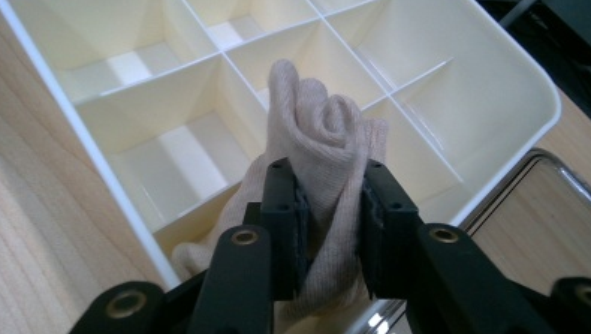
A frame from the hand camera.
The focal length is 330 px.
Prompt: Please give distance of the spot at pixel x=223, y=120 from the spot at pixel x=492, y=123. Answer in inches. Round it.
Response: Close to 6 in.

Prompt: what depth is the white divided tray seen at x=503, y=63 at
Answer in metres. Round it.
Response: Roughly 0.18 m.

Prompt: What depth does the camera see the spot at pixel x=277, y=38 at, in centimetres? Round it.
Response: About 17 cm.

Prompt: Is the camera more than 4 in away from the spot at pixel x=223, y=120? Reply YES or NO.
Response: YES.

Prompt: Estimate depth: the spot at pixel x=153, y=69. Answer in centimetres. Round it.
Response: That's 19 cm.

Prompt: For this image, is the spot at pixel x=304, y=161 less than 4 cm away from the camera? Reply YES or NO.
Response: NO.

